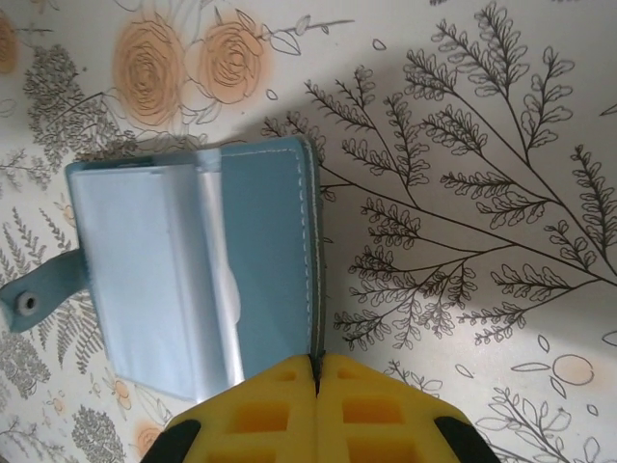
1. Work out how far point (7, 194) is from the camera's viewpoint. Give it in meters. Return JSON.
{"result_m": 0.218}
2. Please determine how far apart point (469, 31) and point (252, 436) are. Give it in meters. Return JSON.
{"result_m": 0.102}
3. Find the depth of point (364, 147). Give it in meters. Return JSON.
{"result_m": 0.112}
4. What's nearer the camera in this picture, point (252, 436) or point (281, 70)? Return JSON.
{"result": "point (252, 436)"}
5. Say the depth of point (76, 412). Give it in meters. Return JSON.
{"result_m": 0.237}
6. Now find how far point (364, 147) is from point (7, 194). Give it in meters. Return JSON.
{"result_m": 0.221}
